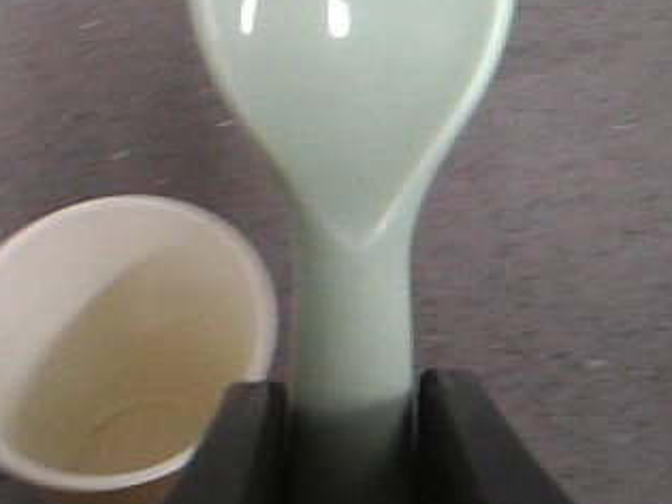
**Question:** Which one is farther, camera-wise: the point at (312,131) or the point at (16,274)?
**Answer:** the point at (16,274)

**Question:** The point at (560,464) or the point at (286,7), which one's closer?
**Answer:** the point at (286,7)

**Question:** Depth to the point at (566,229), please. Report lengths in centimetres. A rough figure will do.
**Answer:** 47 centimeters

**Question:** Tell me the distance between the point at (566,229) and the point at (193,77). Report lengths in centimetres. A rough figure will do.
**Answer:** 19 centimeters

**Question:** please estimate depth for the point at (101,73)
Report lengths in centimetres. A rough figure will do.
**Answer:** 50 centimeters

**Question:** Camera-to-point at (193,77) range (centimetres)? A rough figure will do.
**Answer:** 50 centimeters

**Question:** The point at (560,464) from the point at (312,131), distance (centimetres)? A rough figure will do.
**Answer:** 32 centimeters

